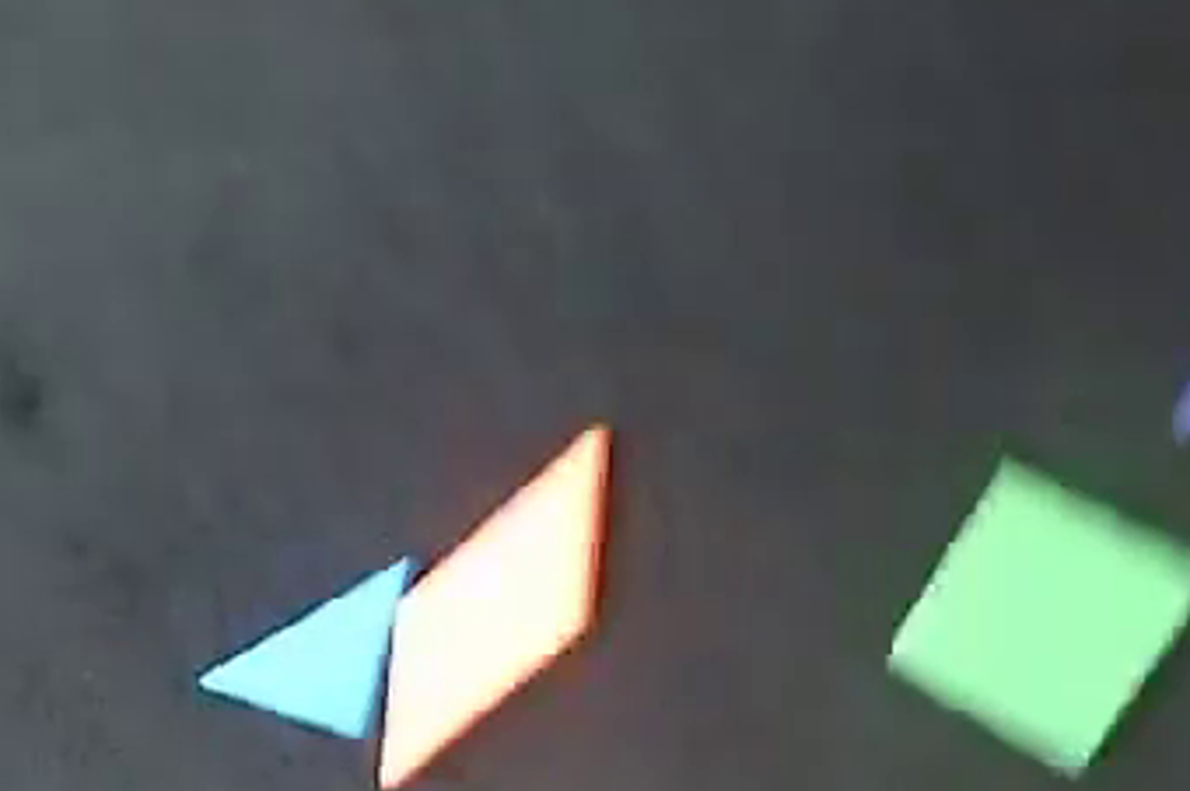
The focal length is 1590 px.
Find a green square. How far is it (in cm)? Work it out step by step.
Pixel: (1055, 603)
Edge pixels: (984, 723), (1112, 510)
Apparent span = sqrt((1112 - 984)^2 + (723 - 510)^2) = 249 px
True span: about 3.8 cm
Depth = focal length * true span / apparent span = 1590 * 3.8 / 249 = 24.3 cm
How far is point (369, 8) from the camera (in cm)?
27.4
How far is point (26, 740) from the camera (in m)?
0.308
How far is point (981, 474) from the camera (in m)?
0.253
